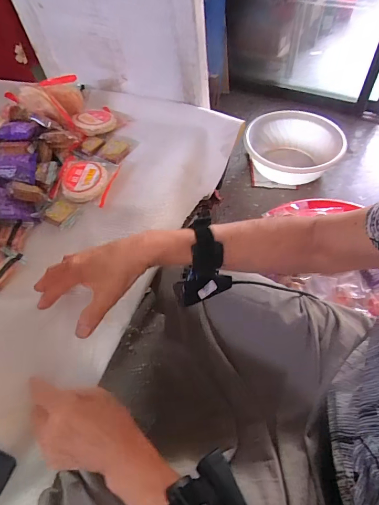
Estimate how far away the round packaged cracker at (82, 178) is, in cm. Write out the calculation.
Edge pixels: (59, 171), (111, 186)
Real span ≈ 9.2 cm
Apparent span = √((111 − 59)² + (186 − 171)²) = 54 px
Focal length ≈ 340 px
Distance = focal length × real span / apparent span = 340 × 9.2 / 54 = 57.9 cm
